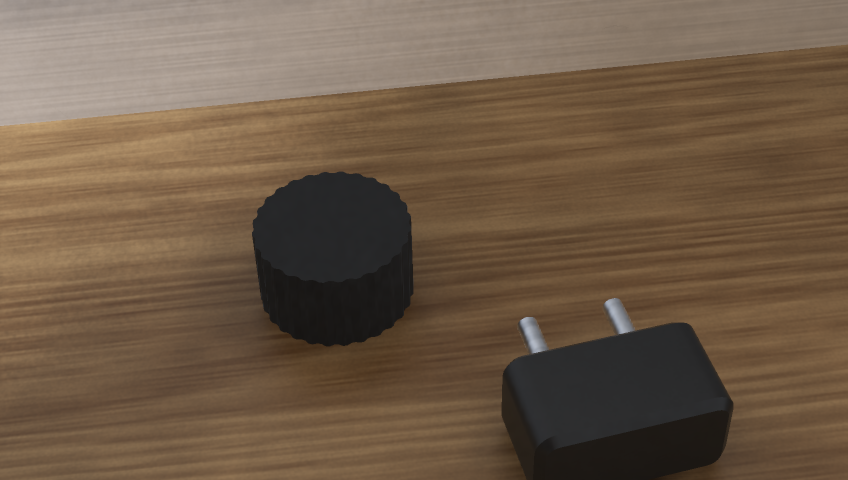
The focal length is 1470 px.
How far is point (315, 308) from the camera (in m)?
0.31
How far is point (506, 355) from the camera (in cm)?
31.7
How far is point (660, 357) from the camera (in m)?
0.29
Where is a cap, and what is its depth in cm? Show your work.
Pixel: (334, 258)
Opposite edges: (329, 173), (335, 344)
Size in pixels = sqrt((335 - 329)^2 + (344 - 173)^2) = 171 px
Actual size ≈ 3.9 cm
Distance = focal length * actual size / size in pixels = 1470 * 3.9 / 171 = 33.5 cm
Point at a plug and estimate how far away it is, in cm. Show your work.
Pixel: (615, 403)
Opposite edges: (502, 388), (725, 388)
Size in pixels = 725 - 502 = 223 px
Actual size ≈ 4.3 cm
Distance = focal length * actual size / size in pixels = 1470 * 4.3 / 223 = 28.3 cm
